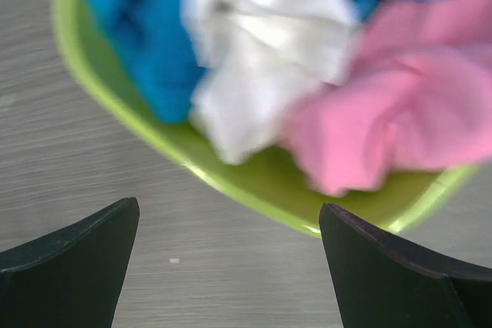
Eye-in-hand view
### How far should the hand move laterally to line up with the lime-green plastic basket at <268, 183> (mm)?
Right: 29 mm.

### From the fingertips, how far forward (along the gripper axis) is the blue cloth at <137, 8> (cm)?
11.9 cm.

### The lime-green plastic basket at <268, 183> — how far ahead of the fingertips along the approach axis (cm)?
6.2 cm.

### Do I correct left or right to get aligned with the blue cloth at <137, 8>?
Left.

